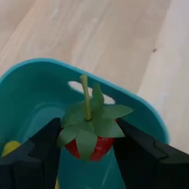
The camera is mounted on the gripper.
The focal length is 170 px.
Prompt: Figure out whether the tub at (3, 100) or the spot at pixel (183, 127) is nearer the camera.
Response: Between the spot at pixel (183, 127) and the tub at (3, 100), the lens is nearest to the tub at (3, 100).

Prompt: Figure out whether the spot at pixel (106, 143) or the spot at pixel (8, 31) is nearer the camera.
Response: Between the spot at pixel (8, 31) and the spot at pixel (106, 143), the lens is nearest to the spot at pixel (106, 143).

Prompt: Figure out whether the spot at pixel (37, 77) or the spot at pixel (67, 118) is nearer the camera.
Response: Between the spot at pixel (67, 118) and the spot at pixel (37, 77), the lens is nearest to the spot at pixel (67, 118).

